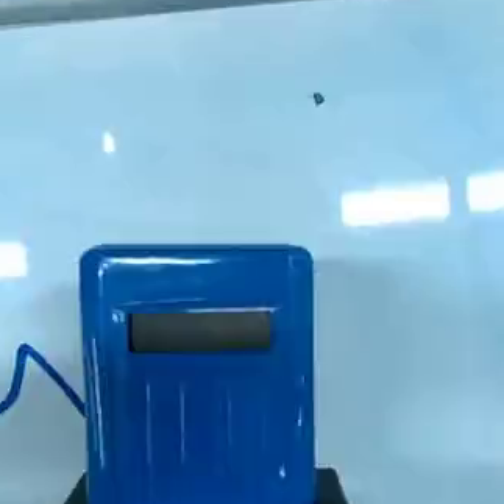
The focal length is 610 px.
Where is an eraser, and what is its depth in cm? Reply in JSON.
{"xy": [197, 417], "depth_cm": 12.4}
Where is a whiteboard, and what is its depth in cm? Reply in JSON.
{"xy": [433, 370], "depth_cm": 19.0}
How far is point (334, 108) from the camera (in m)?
0.193
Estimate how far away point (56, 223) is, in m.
0.196
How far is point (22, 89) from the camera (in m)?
0.197
